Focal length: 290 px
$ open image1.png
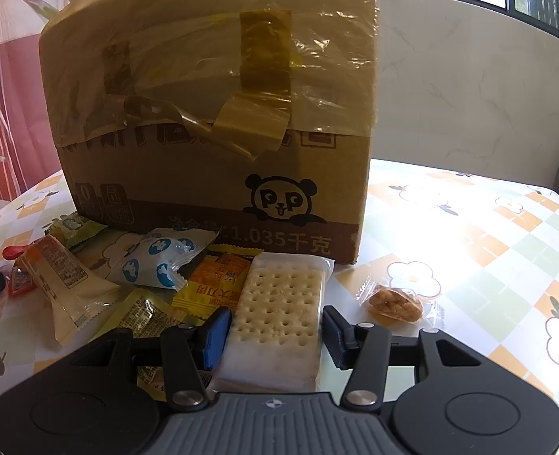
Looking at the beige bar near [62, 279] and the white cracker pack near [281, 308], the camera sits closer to the white cracker pack.
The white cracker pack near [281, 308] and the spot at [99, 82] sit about 20.2 centimeters from each other.
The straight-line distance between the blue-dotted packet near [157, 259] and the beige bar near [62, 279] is 7.4 centimeters.
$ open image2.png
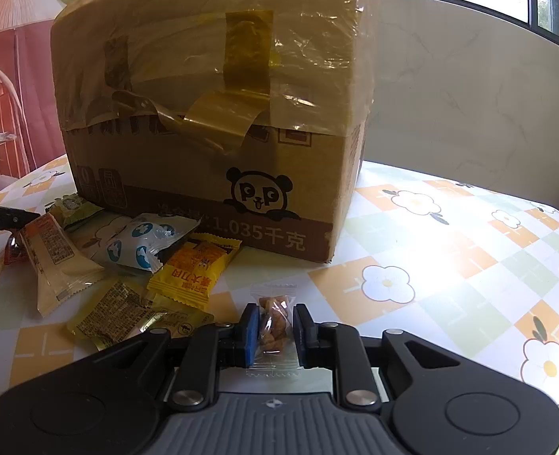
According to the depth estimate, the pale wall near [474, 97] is 104.0 centimeters from the camera.
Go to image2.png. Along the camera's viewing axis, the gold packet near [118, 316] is 15.7 centimeters out.
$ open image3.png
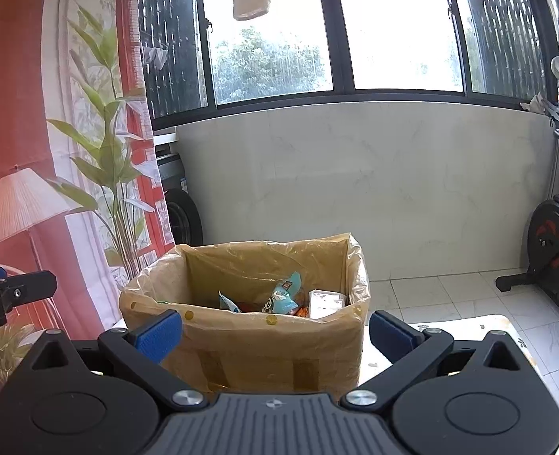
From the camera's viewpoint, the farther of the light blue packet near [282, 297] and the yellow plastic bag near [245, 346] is the light blue packet.
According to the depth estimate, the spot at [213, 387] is 32.4 centimeters from the camera.
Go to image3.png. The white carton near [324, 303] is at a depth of 37.2 centimeters.
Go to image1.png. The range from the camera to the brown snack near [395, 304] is 15.7 centimeters.
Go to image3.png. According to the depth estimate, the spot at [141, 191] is 79.7 centimeters from the camera.
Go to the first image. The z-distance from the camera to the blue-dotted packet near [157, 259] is 17.4 centimeters.
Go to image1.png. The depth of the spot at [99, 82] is 17.1 centimeters.
